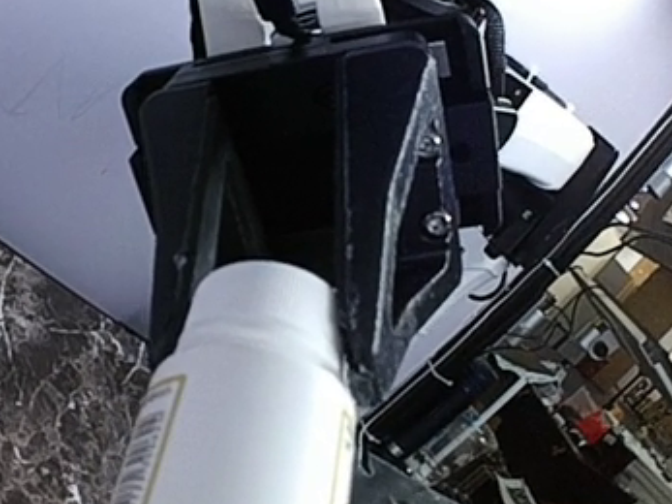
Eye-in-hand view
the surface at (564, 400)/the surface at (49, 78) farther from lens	the surface at (564, 400)
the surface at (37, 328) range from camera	577 millimetres
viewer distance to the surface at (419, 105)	138 millimetres
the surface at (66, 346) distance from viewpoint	594 millimetres
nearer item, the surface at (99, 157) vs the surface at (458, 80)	the surface at (458, 80)
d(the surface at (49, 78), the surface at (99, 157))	103 millimetres
